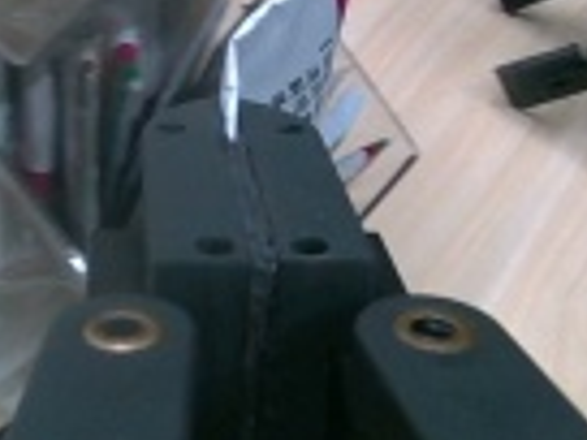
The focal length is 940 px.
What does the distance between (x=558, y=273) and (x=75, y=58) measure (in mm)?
244

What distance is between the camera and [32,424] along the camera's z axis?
0.201 feet

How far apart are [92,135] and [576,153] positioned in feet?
0.980

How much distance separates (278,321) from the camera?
8.3 cm

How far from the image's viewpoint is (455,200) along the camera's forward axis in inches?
16.27

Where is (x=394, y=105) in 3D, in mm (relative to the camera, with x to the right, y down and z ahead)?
(46, -54, 449)

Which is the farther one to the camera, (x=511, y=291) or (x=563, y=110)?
(x=563, y=110)

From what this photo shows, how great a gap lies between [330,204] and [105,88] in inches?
5.76

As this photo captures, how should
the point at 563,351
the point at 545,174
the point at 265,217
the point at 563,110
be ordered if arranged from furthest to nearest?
the point at 563,110, the point at 545,174, the point at 563,351, the point at 265,217

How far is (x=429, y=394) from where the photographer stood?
68 mm

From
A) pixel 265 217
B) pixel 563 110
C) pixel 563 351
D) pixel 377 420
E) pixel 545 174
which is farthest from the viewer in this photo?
pixel 563 110

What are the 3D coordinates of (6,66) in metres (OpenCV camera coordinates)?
(-0.070, -0.037, 0.221)

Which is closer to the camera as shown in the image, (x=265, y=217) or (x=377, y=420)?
(x=377, y=420)

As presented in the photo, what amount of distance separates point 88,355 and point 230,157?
4.0cm

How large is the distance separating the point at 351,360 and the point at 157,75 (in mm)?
170

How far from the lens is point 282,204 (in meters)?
0.091

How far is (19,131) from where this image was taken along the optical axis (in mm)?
233

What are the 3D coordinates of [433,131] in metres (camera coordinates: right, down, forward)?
(0.062, -0.041, 0.444)

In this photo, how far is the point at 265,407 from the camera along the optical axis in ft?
0.282

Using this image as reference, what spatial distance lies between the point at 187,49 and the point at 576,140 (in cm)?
28.6

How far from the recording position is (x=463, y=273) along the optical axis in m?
0.383

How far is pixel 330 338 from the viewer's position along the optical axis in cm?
8.4
